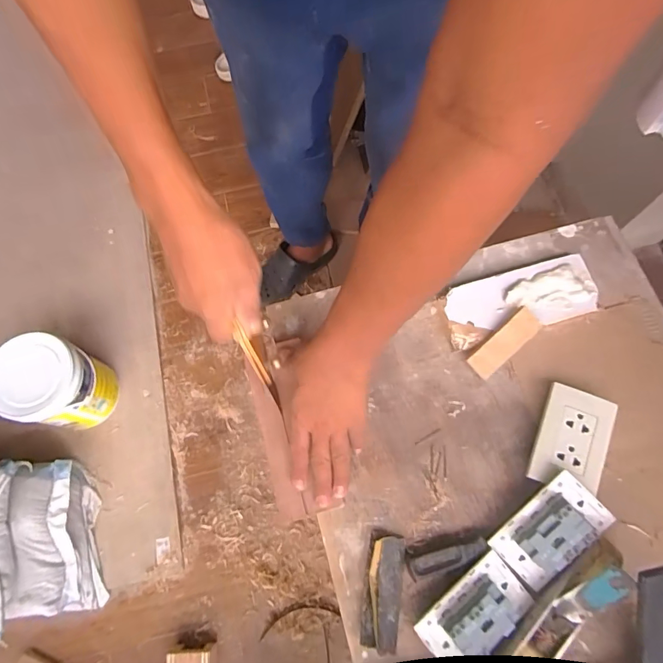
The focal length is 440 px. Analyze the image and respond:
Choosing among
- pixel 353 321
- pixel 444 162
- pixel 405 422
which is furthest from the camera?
pixel 405 422

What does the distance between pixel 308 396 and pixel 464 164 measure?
288mm

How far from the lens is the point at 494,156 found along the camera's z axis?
0.21m

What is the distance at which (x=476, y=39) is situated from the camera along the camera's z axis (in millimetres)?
178

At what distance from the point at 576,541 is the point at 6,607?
93.0 cm

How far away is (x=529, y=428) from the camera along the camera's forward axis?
532 millimetres

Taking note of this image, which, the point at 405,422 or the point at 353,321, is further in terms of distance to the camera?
the point at 405,422

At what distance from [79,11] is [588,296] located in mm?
582

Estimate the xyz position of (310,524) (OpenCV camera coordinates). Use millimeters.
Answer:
(-46, 418, 937)

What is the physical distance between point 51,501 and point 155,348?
39.0 cm

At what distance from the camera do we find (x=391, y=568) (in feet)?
1.55

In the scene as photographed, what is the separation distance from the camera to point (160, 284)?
44.84 inches

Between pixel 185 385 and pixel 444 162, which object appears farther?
pixel 185 385

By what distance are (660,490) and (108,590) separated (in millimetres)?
992

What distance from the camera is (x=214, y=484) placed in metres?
0.98

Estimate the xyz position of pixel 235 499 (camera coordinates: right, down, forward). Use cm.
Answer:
(-21.4, 37.3, 96.5)

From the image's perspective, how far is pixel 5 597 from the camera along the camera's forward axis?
75.8 cm

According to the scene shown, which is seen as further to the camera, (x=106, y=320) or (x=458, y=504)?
(x=106, y=320)

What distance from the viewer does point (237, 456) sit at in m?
0.99

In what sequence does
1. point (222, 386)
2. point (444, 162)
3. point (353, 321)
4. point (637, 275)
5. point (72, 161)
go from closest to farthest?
point (444, 162)
point (353, 321)
point (637, 275)
point (222, 386)
point (72, 161)

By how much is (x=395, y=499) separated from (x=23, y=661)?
884 mm

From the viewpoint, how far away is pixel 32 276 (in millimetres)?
1210

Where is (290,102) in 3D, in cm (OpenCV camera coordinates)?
(-6.0, -33.7, 64.5)
